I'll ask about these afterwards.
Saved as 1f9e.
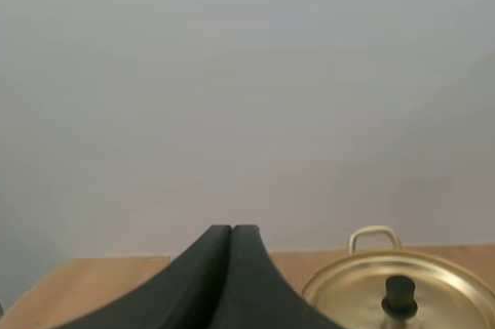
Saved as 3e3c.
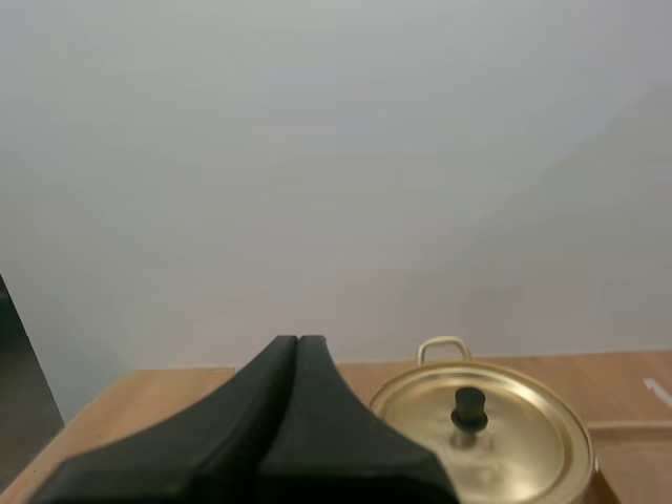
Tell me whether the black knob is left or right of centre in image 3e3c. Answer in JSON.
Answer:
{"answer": "right"}
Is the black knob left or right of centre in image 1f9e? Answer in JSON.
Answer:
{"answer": "right"}
